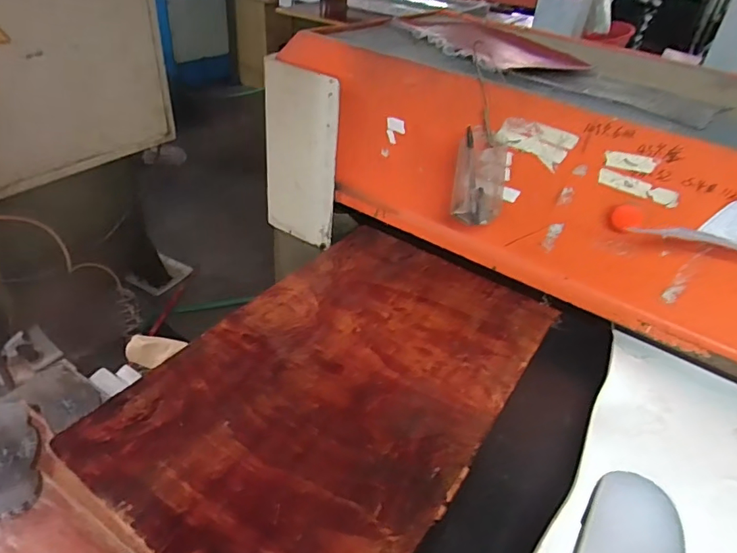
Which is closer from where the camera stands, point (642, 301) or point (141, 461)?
point (141, 461)

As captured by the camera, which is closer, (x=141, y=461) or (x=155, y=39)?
(x=141, y=461)

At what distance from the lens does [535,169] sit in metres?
0.701

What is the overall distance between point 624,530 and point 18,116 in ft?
4.935

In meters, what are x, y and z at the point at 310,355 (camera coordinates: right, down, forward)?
(-0.085, 0.115, 0.726)

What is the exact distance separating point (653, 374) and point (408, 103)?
1.722ft

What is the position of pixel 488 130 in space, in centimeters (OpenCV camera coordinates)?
(17.3, -21.1, 71.6)

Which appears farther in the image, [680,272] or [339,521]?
[680,272]

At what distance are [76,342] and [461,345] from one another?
1598mm

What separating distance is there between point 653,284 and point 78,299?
180.2cm

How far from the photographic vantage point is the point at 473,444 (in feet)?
2.037

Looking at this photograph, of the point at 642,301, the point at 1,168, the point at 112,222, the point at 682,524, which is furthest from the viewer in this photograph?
the point at 112,222

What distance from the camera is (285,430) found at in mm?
623

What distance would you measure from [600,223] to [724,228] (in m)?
0.139

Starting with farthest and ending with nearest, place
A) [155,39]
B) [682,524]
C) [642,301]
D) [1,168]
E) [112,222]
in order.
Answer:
[112,222] → [155,39] → [1,168] → [642,301] → [682,524]

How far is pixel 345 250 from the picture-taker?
0.959 metres

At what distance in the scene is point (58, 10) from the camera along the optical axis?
1.208 meters

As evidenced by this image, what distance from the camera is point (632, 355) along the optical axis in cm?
69.5

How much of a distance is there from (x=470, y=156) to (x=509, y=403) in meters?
0.345

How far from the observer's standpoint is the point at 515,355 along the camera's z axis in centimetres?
75.4

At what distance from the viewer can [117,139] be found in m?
1.484

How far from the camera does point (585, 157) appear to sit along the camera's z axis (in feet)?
2.146

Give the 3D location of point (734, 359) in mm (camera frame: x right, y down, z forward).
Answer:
(469, 107, 636)
